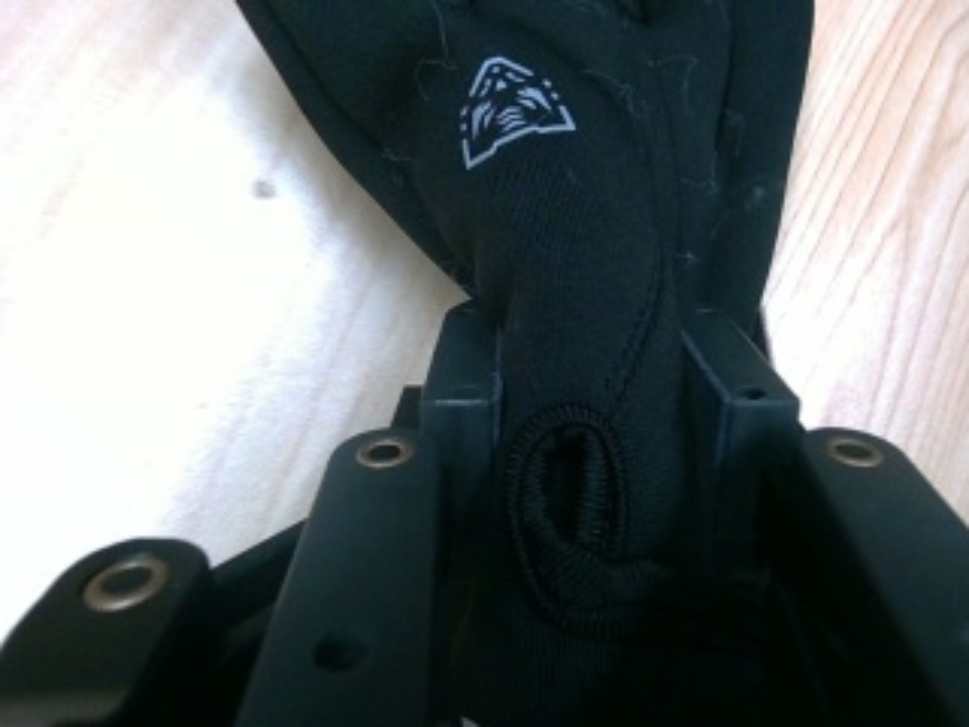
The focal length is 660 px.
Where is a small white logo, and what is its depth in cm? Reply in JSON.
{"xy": [510, 110], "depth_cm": 9.2}
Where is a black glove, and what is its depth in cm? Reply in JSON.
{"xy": [561, 131], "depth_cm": 9.1}
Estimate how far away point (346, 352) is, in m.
0.116
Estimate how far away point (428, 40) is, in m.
0.097
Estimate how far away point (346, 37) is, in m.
0.098
